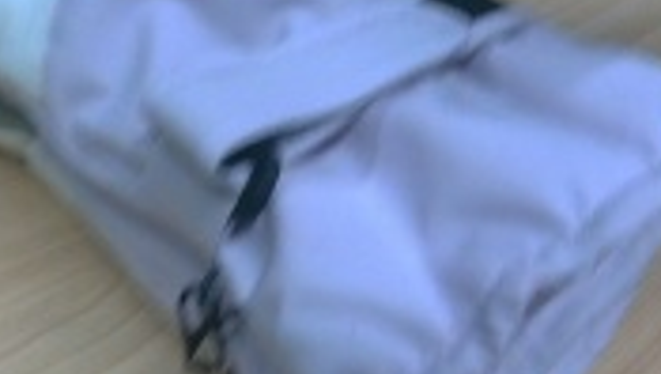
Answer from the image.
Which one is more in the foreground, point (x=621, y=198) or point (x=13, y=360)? point (x=621, y=198)
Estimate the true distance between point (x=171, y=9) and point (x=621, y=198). about 0.102 metres
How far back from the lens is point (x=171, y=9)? about 0.183 metres
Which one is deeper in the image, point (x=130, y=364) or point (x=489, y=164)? point (x=130, y=364)
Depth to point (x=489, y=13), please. about 0.184 metres
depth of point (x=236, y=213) about 0.152 metres
